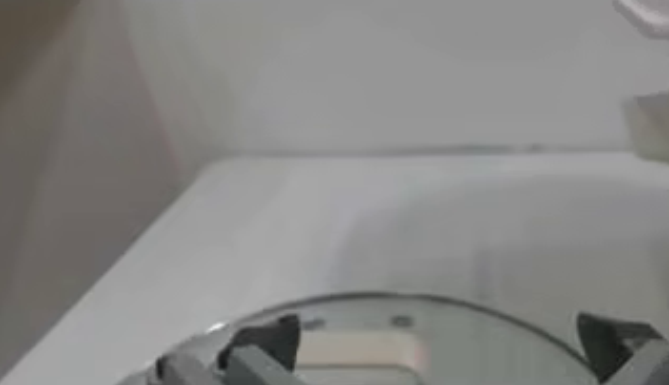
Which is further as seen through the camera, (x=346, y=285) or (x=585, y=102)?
(x=585, y=102)

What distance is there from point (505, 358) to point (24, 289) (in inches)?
26.72

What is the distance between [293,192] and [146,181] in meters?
0.214

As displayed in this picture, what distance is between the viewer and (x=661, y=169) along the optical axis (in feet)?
1.968

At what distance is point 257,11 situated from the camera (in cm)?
67.7

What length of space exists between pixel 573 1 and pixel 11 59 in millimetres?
569

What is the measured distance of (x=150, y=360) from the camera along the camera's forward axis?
42.8 centimetres

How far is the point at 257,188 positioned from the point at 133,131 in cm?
17.8

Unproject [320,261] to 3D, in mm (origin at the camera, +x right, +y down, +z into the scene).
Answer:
(-9, 51, 517)

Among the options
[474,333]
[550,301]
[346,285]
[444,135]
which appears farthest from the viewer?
[444,135]

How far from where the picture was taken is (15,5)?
2.356 feet

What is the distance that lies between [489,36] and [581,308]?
31.1 centimetres

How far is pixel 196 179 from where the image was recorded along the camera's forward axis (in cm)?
70.2

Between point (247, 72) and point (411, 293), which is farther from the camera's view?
point (247, 72)

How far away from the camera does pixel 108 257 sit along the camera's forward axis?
0.828 meters

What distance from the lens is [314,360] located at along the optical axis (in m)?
0.303

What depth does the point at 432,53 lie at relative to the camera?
2.165ft

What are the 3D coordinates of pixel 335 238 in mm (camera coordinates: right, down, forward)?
(2, 36, 551)

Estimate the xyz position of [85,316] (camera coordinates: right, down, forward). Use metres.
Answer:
(-0.166, 0.083, 0.485)

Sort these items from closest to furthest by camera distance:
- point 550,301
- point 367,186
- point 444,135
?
1. point 550,301
2. point 367,186
3. point 444,135

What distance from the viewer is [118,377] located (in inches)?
16.46

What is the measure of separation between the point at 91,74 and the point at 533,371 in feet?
1.836

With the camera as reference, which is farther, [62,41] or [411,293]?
[62,41]
